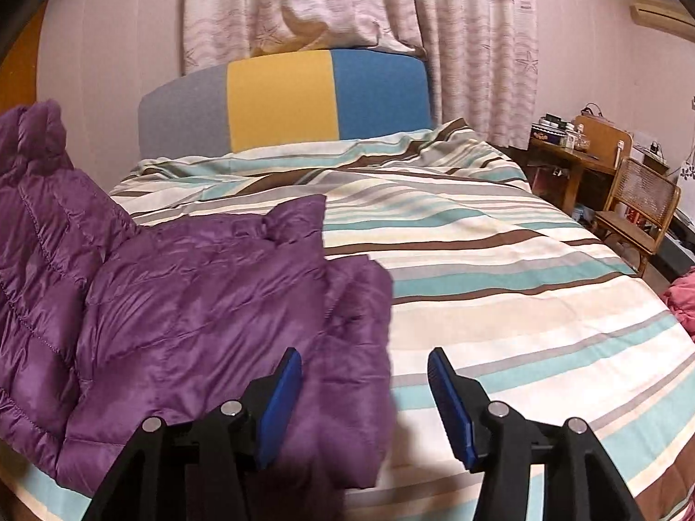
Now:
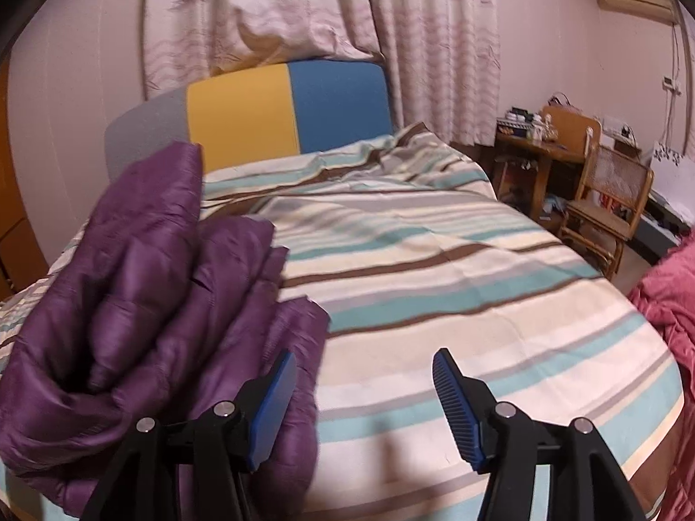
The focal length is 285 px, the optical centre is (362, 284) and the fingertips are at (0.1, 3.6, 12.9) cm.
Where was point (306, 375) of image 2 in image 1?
[381, 328]
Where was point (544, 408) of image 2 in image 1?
[601, 387]
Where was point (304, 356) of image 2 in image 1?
[375, 310]
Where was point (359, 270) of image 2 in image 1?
[417, 244]
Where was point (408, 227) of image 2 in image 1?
[462, 209]
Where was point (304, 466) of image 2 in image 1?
[383, 428]
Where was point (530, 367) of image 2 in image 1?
[586, 347]
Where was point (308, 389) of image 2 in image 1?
[383, 344]
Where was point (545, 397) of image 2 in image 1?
[602, 376]
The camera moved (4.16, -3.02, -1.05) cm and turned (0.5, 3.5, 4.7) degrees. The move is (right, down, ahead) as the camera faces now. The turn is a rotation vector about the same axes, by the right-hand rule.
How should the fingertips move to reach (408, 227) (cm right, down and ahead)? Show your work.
Match in image 1: (462, 209)
Lens distortion: too large to triangulate
Depth ≈ 35.7 cm
Right of the camera ≈ 5.9 cm
Down from the camera ≈ -7.3 cm
From the fingertips = (right, down, depth) - fingertips = (5.9, -7.3, 35.7) - (0.1, 3.6, 12.9) = (5.8, -10.9, 22.8) cm
Would closing now pinch that exact spot? no
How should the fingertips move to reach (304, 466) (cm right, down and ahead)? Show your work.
Match in image 1: (383, 428)
Lens distortion: too large to triangulate
Depth ≈ 14.0 cm
Right of the camera ≈ -3.4 cm
Down from the camera ≈ 10.7 cm
From the fingertips = (right, down, depth) - fingertips = (-3.4, 10.7, 14.0) - (0.1, 3.6, 12.9) = (-3.5, 7.1, 1.1) cm
Would closing now pinch that exact spot? no
